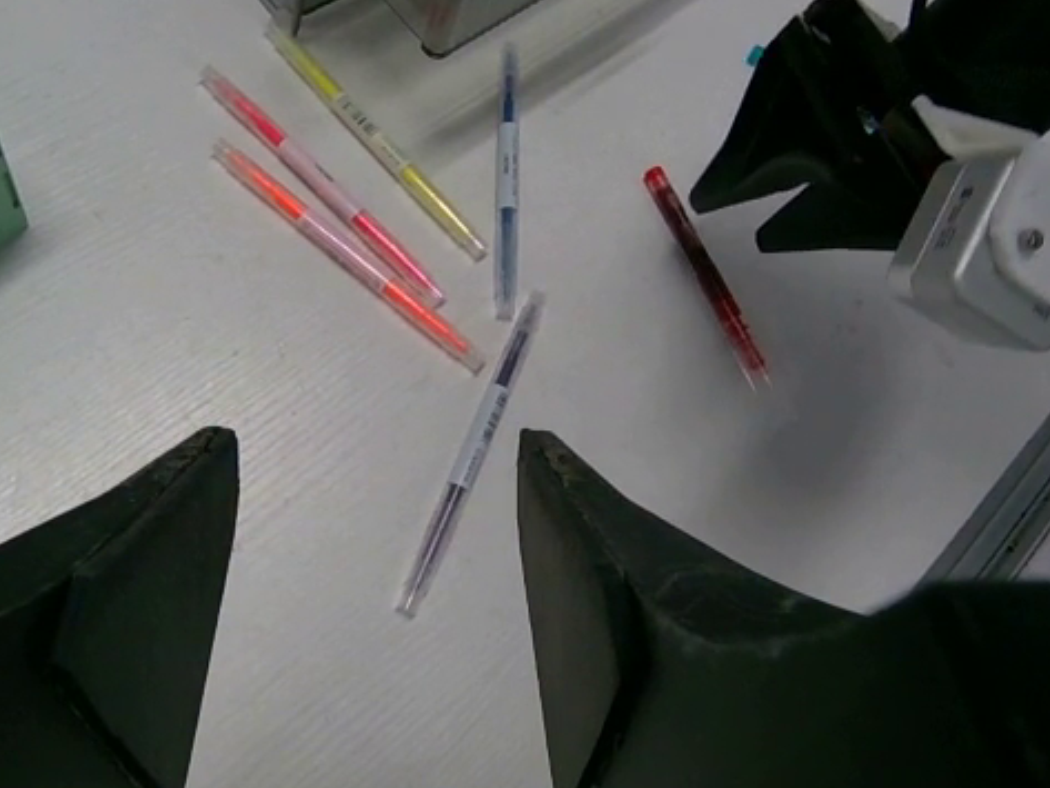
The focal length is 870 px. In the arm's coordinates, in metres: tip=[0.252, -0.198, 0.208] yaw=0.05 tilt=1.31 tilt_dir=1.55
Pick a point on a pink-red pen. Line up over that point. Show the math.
Pink-red pen: at (296, 158)
Spot straight below the gripper: (268, 606)
Offset right in the picture ≈ -0.001 m
Offset up in the picture ≈ 0.195 m
Picture right, in the arm's axes = (cos(yaw), sin(yaw)) = (cos(0.05), sin(0.05)) = (0.999, 0.050)
Picture up, in the arm's axes = (-sin(yaw), cos(yaw)) = (-0.050, 0.999)
Move = offset right × picture right + offset up × picture up = -0.001 × (0.999, 0.050) + 0.195 × (-0.050, 0.999) = (-0.011, 0.195) m
New position = tip + move = (0.252, -0.198) + (-0.011, 0.195) = (0.241, -0.003) m
Distance to move = √((-0.011)² + 0.195²) = 0.195 m
Lined up to begin with (within 0.02 m)? 0.195 ≥ 0.02, so no
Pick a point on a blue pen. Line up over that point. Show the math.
Blue pen: at (507, 140)
Spot straight below the gripper: (268, 606)
Offset right in the picture ≈ 0.100 m
Offset up in the picture ≈ 0.221 m
Picture right, in the arm's axes = (cos(yaw), sin(yaw)) = (cos(0.05), sin(0.05)) = (0.999, 0.050)
Picture up, in the arm's axes = (-sin(yaw), cos(yaw)) = (-0.050, 0.999)
Move = offset right × picture right + offset up × picture up = 0.100 × (0.999, 0.050) + 0.221 × (-0.050, 0.999) = (0.089, 0.226) m
New position = tip + move = (0.252, -0.198) + (0.089, 0.226) = (0.341, 0.028) m
Distance to move = √(0.089² + 0.226²) = 0.243 m
Lined up to begin with (within 0.02 m)? 0.243 ≥ 0.02, so no
